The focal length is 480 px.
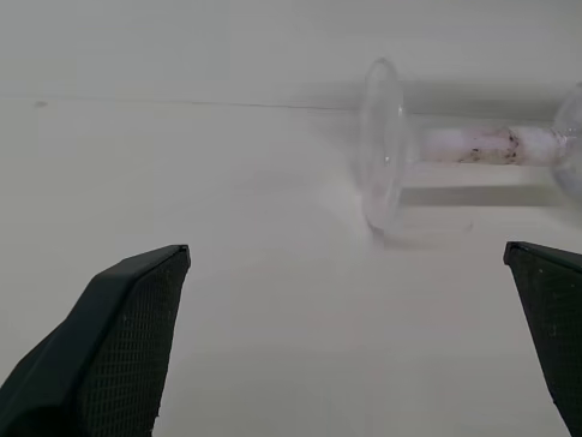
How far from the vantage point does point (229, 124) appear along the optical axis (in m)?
0.281

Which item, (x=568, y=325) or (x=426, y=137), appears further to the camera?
(x=426, y=137)

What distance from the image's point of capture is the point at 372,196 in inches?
8.97

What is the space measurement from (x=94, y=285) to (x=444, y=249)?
16.7 centimetres

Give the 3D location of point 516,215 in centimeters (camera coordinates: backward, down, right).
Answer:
(-22.6, -0.1, 10.9)

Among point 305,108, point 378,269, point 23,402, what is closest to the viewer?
point 23,402

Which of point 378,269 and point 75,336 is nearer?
point 75,336

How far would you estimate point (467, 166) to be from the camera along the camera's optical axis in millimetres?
249

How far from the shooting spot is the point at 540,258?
88 millimetres

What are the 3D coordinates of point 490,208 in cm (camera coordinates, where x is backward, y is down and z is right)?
(-22.8, -0.5, 9.7)

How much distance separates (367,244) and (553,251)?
12.3 cm

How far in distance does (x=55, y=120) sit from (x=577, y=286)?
10.74 inches

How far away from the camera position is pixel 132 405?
71 mm

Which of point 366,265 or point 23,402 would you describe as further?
point 366,265

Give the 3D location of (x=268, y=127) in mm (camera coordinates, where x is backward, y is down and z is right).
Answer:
(-279, -53, -13)

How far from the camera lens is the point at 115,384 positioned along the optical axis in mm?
66

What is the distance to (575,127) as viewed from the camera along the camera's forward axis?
0.758 ft

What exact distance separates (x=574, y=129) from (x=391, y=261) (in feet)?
0.391

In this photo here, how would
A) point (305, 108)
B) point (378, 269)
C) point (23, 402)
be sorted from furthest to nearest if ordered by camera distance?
point (305, 108) → point (378, 269) → point (23, 402)

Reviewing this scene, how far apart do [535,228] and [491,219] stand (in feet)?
0.068

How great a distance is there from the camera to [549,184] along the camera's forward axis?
9.43 inches

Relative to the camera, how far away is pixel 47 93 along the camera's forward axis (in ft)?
0.951

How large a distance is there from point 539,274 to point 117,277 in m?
0.077
